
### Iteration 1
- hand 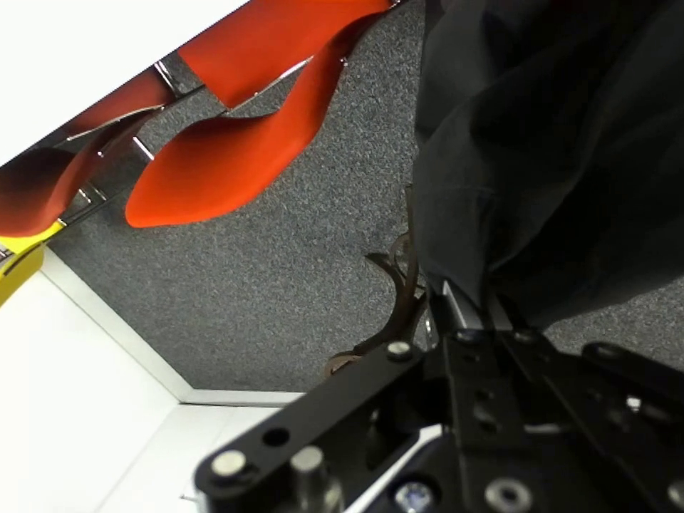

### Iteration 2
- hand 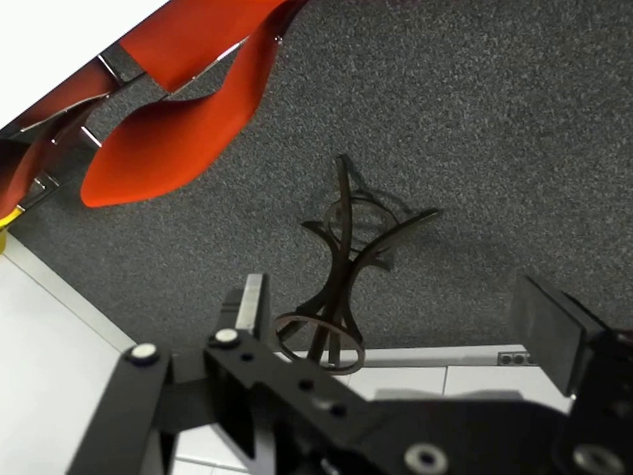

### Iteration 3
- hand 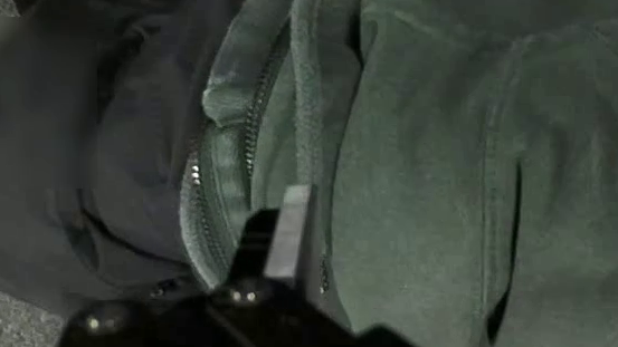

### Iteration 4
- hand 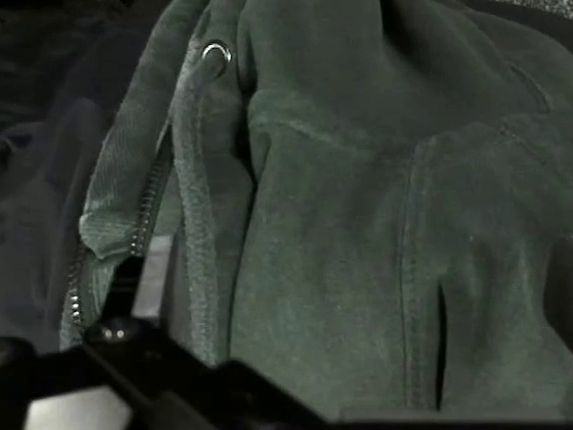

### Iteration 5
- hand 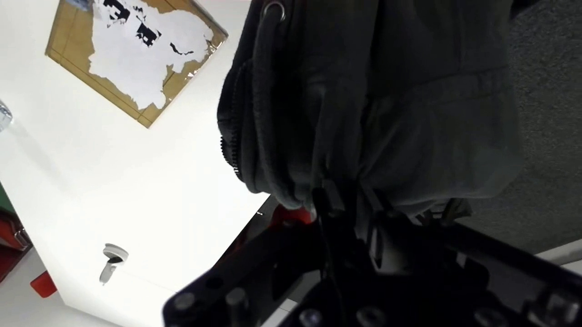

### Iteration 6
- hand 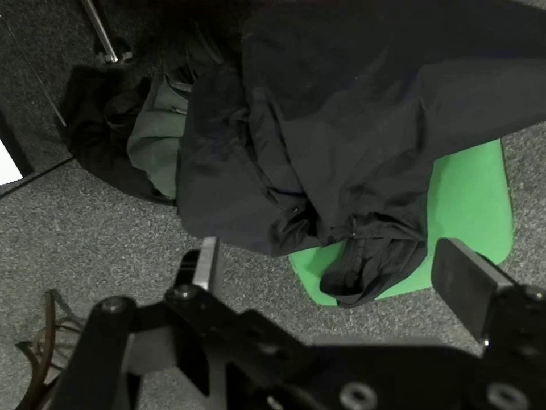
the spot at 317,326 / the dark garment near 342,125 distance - 4 feet
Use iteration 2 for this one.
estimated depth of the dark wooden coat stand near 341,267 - 5 feet
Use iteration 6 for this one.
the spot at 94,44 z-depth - 4 feet
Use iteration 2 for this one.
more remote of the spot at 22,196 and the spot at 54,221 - the spot at 54,221
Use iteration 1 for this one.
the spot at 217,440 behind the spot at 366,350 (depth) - 5 feet
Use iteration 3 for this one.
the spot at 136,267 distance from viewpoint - 1 foot
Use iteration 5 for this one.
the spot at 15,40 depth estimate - 2 feet
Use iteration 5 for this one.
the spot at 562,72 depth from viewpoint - 3 feet
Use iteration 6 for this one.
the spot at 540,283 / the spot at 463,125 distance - 4 feet
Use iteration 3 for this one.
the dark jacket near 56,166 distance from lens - 1 foot
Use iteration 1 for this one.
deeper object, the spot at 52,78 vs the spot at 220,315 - the spot at 220,315
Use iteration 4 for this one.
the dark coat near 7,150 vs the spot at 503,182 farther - the dark coat near 7,150
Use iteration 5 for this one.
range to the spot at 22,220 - 4 feet
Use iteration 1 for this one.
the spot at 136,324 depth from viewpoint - 10 feet
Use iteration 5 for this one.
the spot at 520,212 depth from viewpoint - 5 feet
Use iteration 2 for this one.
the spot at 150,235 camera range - 7 feet
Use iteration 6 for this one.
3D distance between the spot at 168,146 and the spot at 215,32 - 1 foot
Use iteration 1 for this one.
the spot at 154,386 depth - 10 feet
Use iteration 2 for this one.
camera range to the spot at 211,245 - 7 feet
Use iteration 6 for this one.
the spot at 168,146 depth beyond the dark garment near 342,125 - 2 feet
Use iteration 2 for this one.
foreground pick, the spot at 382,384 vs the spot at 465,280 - the spot at 465,280
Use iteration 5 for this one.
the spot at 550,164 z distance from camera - 4 feet
